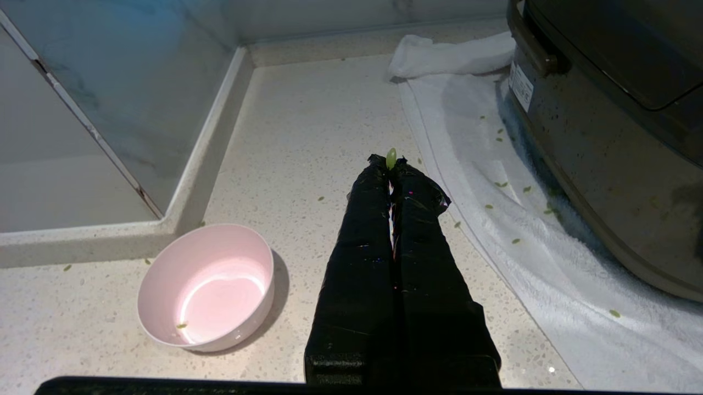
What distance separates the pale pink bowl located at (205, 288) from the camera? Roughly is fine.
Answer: About 349 millimeters.
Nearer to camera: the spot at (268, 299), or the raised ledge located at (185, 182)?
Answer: The spot at (268, 299).
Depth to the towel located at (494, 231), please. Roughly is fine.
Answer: About 358 millimeters.
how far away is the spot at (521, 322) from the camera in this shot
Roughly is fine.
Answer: About 298 millimeters.
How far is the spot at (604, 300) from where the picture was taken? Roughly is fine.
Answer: About 298 millimeters.
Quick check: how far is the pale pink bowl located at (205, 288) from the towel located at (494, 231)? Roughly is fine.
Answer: About 294 millimeters.
